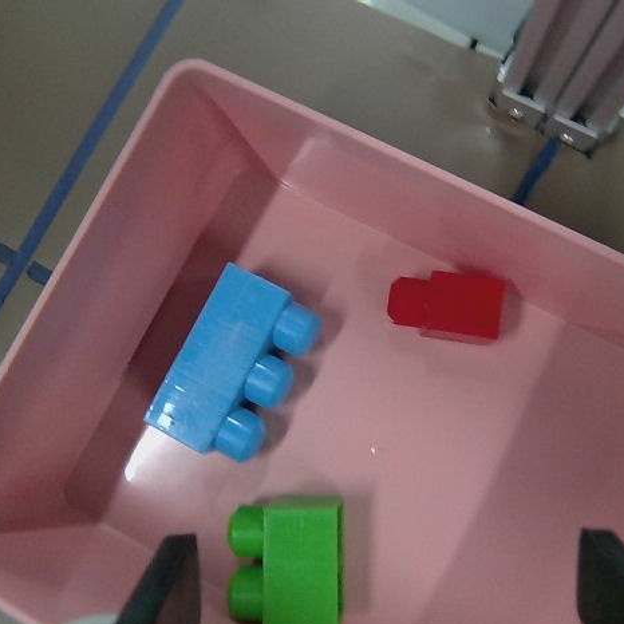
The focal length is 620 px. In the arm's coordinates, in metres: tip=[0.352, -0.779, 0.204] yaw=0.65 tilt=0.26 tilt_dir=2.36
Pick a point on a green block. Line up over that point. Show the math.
Green block: pixel (289, 592)
Going straight down, the gripper lands at: (375, 470)
Gap right in the image ≈ -0.046 m
Gap up in the image ≈ -0.058 m
Image right, in the arm's axes = (cos(yaw), sin(yaw)) = (cos(0.65), sin(0.65)) = (0.796, 0.605)
Image up, in the arm's axes = (-sin(yaw), cos(yaw)) = (-0.605, 0.796)
Move = gap right * image right + gap up * image up = -0.046 * (0.796, 0.605) + (-0.058) * (-0.605, 0.796) = (-0.002, -0.074) m
Target = tip + move = (0.352, -0.779) + (-0.002, -0.074) = (0.350, -0.853) m
Distance to move = sqrt((-0.002)^2 + (-0.074)^2) = 0.074 m
Lined up already (within 0.02 m)? 0.074 >= 0.02, so no
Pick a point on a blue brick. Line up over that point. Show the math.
Blue brick: pixel (224, 368)
Going straight down, the gripper lands at: (375, 470)
Gap right in the image ≈ -0.079 m
Gap up in the image ≈ 0.059 m
Image right, in the arm's axes = (cos(yaw), sin(yaw)) = (cos(0.65), sin(0.65)) = (0.796, 0.605)
Image up, in the arm's axes = (-sin(yaw), cos(yaw)) = (-0.605, 0.796)
Move = gap right * image right + gap up * image up = -0.079 * (0.796, 0.605) + 0.059 * (-0.605, 0.796) = (-0.099, -0.001) m
Target = tip + move = (0.352, -0.779) + (-0.099, -0.001) = (0.253, -0.780) m
Distance to move = sqrt((-0.099)^2 + (-0.001)^2) = 0.099 m
Lined up already (within 0.02 m)? 0.099 >= 0.02, so no
